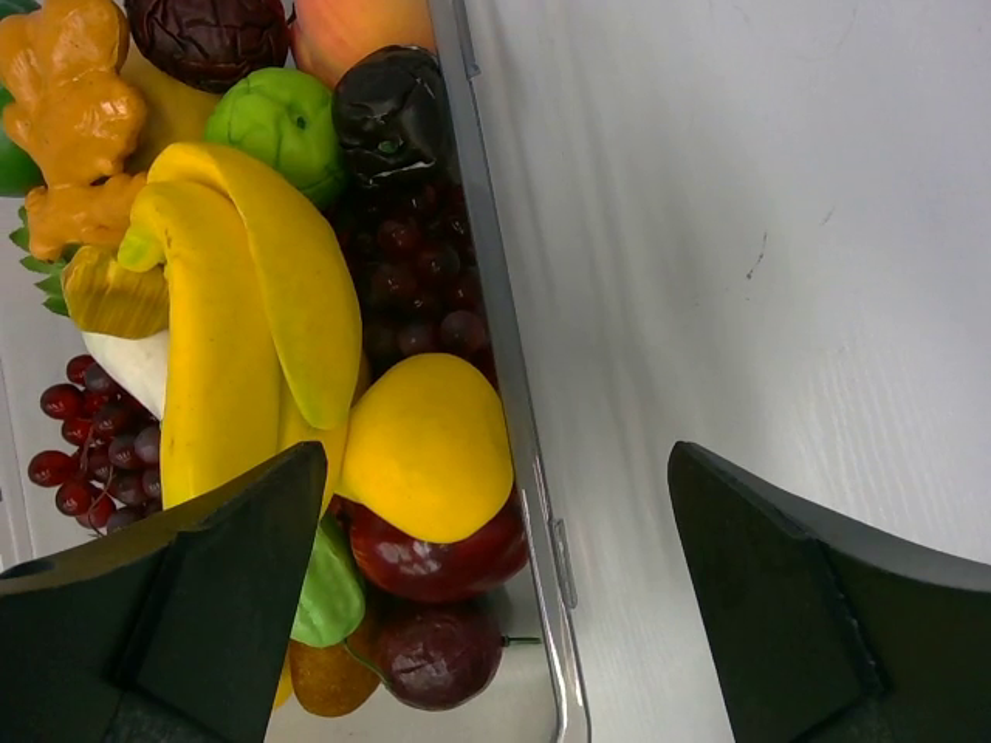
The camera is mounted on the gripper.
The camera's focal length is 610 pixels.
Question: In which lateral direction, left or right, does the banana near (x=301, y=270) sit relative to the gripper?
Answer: left

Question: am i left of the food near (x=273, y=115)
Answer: nope

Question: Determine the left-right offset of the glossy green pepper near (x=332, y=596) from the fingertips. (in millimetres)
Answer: 76 mm left

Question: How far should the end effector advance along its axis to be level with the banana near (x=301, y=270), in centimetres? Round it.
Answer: 9 cm

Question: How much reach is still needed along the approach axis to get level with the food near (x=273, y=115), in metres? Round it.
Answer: 0.17 m

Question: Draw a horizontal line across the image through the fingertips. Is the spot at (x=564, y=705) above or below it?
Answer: below

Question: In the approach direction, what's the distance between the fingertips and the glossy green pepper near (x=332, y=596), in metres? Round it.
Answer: 0.02 m

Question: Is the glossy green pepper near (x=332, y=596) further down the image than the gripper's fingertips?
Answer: yep

